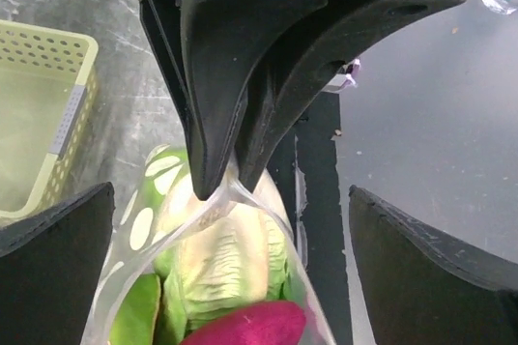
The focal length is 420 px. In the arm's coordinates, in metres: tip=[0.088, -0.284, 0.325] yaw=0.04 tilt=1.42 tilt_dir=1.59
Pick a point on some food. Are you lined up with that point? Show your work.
Food: pixel (246, 342)
Where the gripper would land, going straight down: (230, 191)
Gap right in the image ≈ 0.018 m
Gap up in the image ≈ -0.042 m
Image right, in the arm's axes = (cos(yaw), sin(yaw)) = (cos(0.04), sin(0.04)) = (0.999, 0.040)
Image up, in the arm's axes = (-sin(yaw), cos(yaw)) = (-0.040, 0.999)
Move = gap right × image right + gap up × image up = 0.018 × (0.999, 0.040) + (-0.042) × (-0.040, 0.999) = (0.020, -0.041) m
New position = tip + move = (0.088, -0.284) + (0.020, -0.041) = (0.108, -0.325) m
Distance to move = √(0.020² + (-0.041)²) = 0.046 m
Lined up (within 0.02 m)? 0.046 ≥ 0.02, so no
